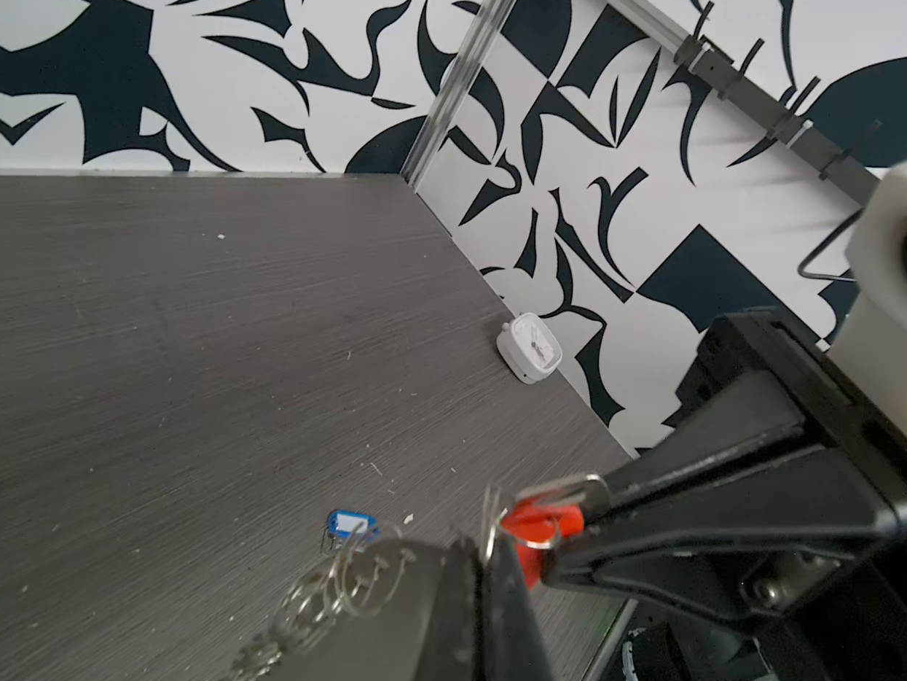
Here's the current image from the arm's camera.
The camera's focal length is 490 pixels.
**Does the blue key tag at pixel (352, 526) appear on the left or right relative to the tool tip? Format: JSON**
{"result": "left"}

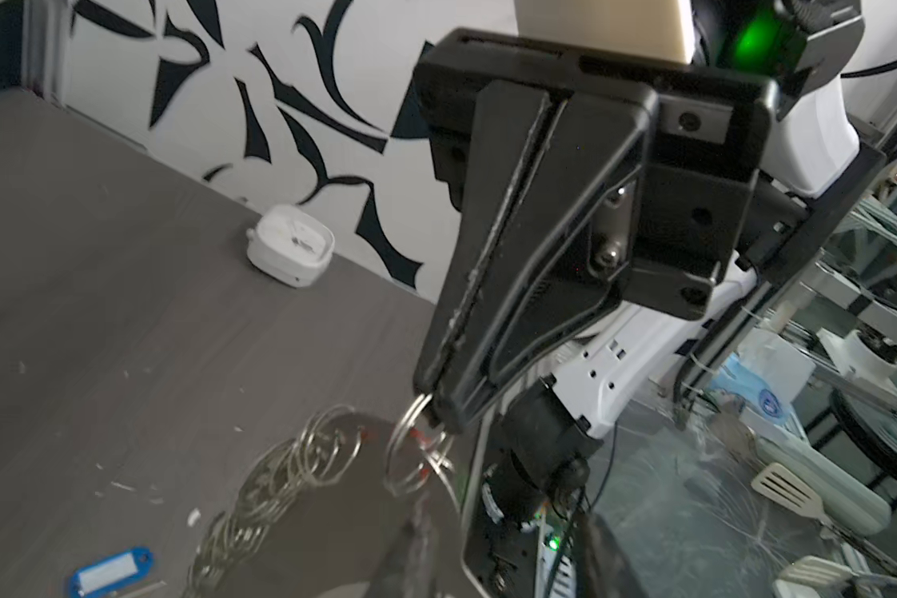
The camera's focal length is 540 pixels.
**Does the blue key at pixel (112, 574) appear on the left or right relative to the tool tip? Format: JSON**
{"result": "left"}

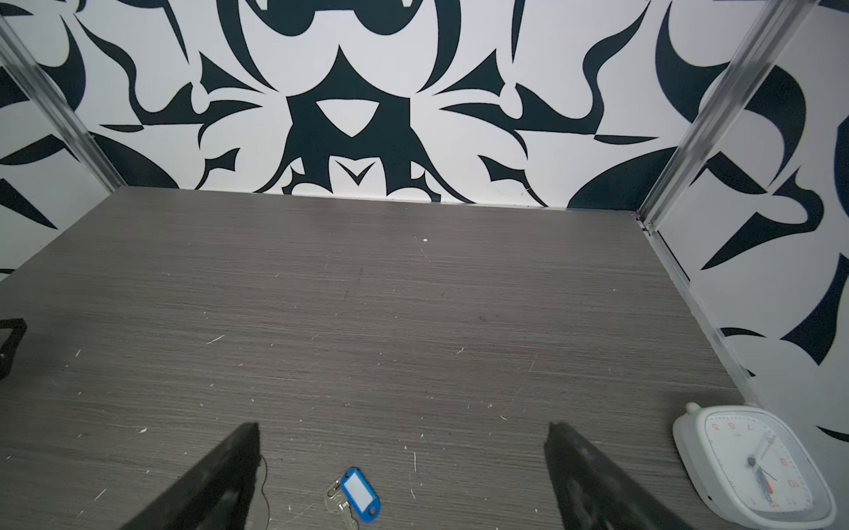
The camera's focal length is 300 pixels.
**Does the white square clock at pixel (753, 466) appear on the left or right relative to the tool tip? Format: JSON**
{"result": "right"}

